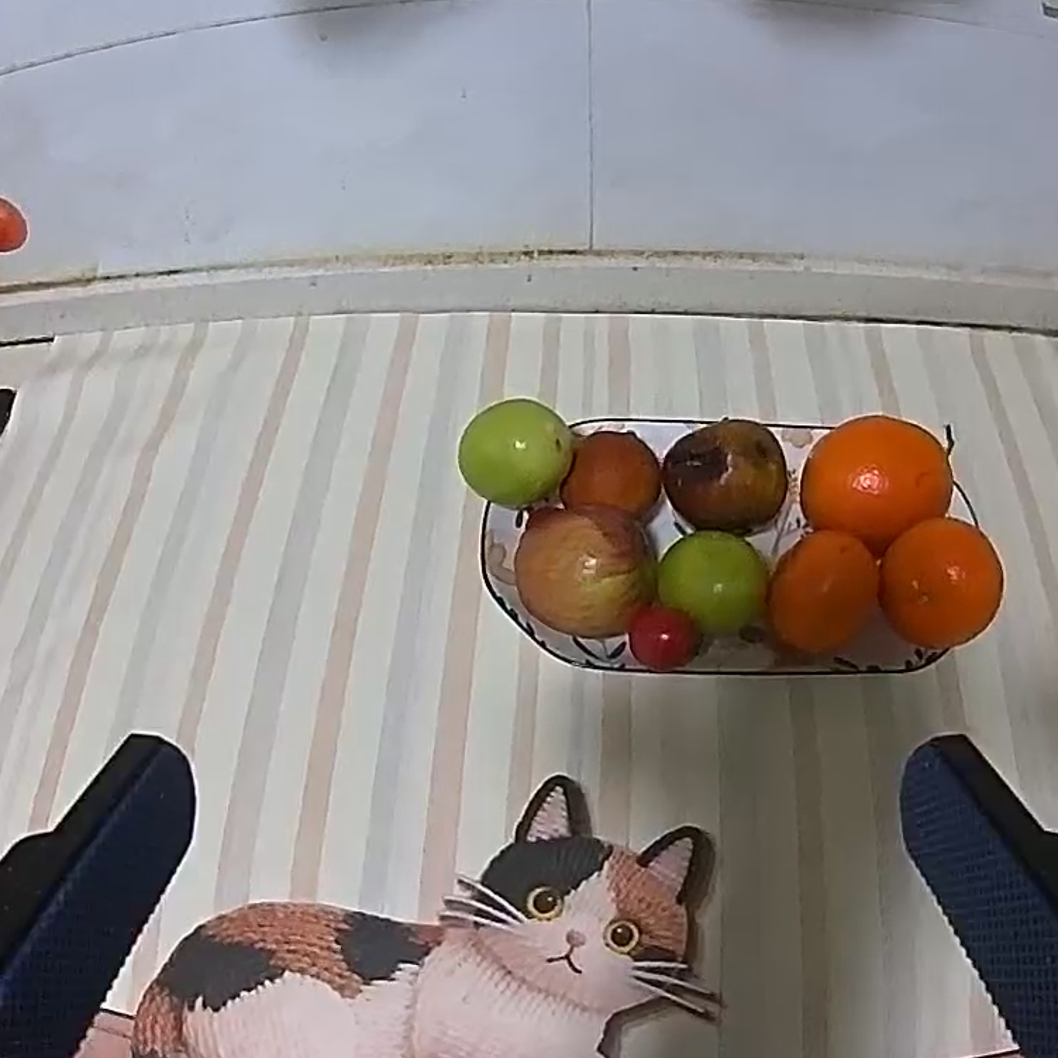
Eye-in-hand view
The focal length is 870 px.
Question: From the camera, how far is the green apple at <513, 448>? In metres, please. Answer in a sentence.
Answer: Along the camera's viewing axis, the green apple at <513, 448> is 0.427 metres out.

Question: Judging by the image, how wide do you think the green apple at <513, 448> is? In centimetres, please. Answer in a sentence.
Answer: The green apple at <513, 448> is approximately 5.6 centimetres in width.

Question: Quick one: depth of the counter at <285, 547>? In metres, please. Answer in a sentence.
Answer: The counter at <285, 547> is at a depth of 0.489 metres.

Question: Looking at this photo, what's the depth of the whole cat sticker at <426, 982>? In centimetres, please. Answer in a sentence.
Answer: The estimated depth of the whole cat sticker at <426, 982> from the camera is 34.5 centimetres.

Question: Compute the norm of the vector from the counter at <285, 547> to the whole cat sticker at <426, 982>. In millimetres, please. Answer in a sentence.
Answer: A straight line from the counter at <285, 547> to the whole cat sticker at <426, 982> would be 257 millimetres long.

